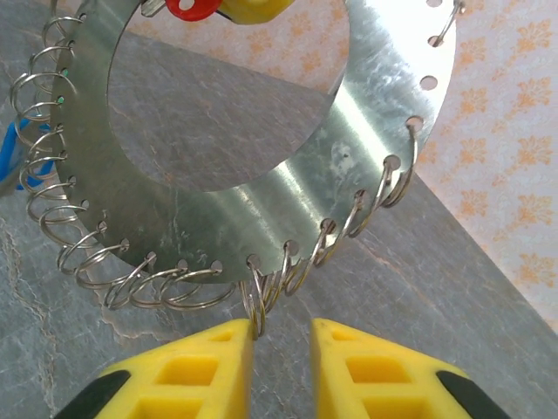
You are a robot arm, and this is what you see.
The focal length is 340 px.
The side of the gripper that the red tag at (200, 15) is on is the left.
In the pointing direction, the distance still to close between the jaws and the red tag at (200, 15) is 7.9 cm.
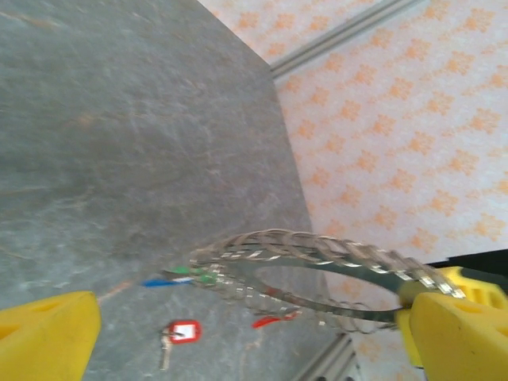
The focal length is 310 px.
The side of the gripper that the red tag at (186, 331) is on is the left.
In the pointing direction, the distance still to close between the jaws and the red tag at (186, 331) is 16.6 cm.
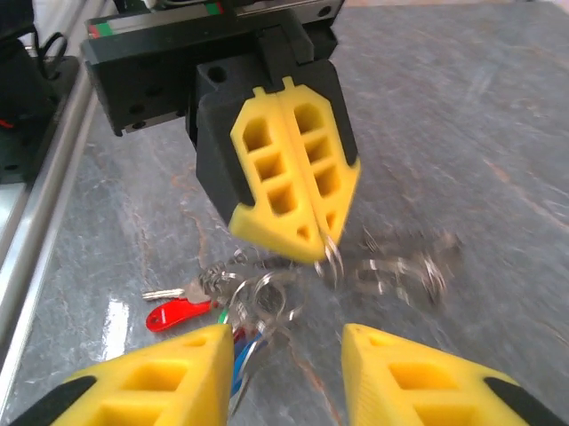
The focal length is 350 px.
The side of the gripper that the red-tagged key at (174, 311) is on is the left.
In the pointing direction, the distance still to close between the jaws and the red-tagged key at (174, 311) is 10.8 cm.
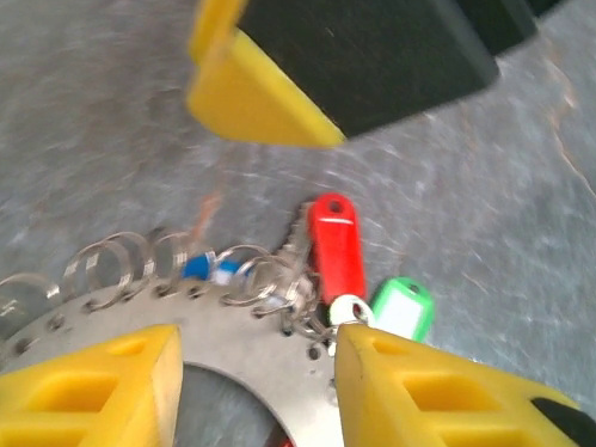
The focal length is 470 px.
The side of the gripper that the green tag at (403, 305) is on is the right.
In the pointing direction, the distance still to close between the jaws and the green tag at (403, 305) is 7.3 cm.
